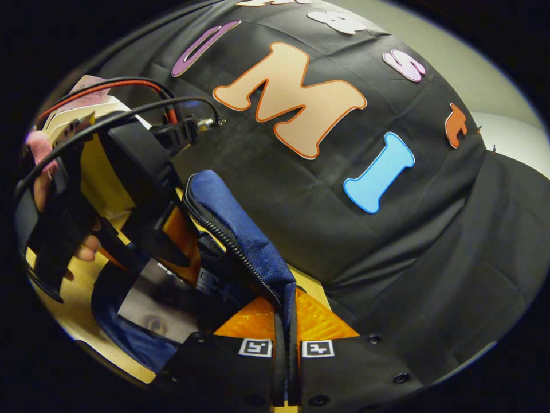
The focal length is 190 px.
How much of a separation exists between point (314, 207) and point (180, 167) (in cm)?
47.0

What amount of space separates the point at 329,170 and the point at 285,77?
13.94 inches

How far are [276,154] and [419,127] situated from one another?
0.551 meters

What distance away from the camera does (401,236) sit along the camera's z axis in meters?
0.590

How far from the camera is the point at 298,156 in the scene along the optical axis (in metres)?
0.514

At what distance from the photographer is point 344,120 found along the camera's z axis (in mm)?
466

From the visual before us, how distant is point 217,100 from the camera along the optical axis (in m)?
0.453

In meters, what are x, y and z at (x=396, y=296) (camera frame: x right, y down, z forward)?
(0.518, 0.442, 0.580)

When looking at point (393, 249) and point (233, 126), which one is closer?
point (233, 126)

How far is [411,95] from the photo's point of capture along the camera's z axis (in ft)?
1.347

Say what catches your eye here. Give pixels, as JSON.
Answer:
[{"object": "pale grey room wall", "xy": [500, 97]}]

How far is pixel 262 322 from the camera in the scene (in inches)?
3.21

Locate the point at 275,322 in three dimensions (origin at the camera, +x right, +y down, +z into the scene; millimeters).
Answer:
(-1, 71, 82)

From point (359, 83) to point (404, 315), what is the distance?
3.271 feet

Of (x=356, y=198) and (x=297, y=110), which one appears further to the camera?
(x=356, y=198)

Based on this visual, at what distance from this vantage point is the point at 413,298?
0.517 m

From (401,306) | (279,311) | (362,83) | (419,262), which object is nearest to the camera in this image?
(279,311)

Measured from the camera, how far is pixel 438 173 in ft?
1.722
